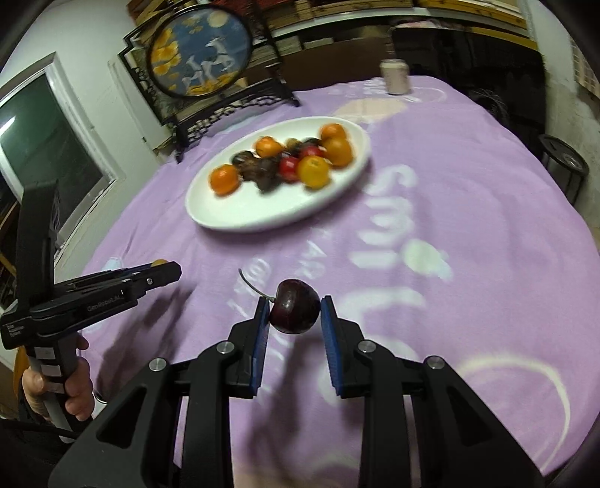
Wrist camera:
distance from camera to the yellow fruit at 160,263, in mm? 192 mm.
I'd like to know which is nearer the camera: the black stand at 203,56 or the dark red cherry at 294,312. The dark red cherry.
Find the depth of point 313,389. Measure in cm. 12.9 cm.
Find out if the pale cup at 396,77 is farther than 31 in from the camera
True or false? False.
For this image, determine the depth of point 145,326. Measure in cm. 20.6 cm.
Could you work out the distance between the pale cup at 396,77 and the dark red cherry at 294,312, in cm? 55.4 cm.
